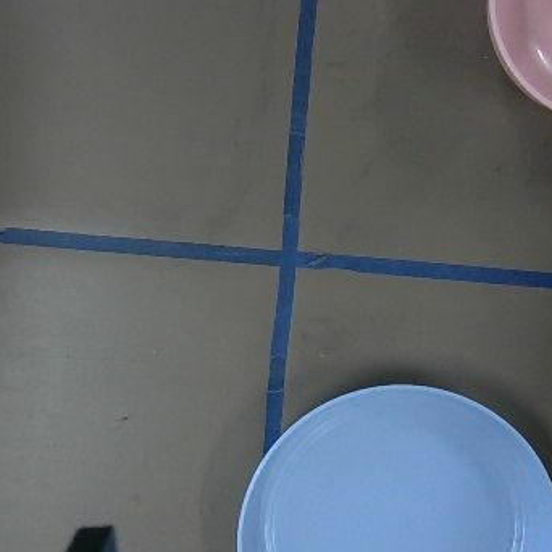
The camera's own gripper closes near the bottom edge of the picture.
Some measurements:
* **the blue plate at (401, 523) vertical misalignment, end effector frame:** down 140 mm
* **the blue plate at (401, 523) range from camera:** 482 mm
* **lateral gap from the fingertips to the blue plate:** right 61 mm
